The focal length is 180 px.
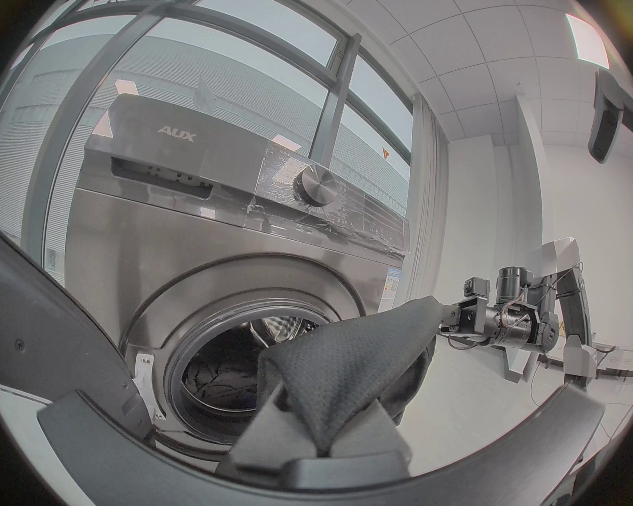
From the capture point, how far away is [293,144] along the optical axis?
3.311 feet

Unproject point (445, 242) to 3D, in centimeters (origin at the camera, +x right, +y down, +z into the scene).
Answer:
(173.1, -13.4, 205.6)

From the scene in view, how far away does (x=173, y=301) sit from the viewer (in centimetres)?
16.5

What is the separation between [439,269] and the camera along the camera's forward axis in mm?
2079

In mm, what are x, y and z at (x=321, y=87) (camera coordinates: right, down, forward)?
(38, -1268, 1043)

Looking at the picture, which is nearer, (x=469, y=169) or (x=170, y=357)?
(x=170, y=357)

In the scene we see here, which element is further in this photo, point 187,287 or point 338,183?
point 338,183

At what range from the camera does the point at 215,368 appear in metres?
0.377

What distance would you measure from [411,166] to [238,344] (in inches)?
79.28

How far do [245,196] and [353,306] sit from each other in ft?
0.861

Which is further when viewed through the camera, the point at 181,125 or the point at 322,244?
the point at 322,244

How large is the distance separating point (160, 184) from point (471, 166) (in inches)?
123.16

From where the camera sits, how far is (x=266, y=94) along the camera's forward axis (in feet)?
2.763

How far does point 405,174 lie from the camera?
5.761ft

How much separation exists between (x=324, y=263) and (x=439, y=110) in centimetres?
279.7

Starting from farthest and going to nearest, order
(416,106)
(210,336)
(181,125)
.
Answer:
1. (416,106)
2. (210,336)
3. (181,125)

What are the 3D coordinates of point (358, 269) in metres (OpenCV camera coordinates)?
(0.073, 0.029, 0.308)

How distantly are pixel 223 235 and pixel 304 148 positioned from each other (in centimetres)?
110.4

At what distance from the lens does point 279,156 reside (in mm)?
207

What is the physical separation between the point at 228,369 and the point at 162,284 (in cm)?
34.2

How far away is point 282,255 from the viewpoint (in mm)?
226

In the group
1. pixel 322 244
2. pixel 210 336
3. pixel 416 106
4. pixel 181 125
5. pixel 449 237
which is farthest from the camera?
pixel 449 237

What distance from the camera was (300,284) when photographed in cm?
25.7
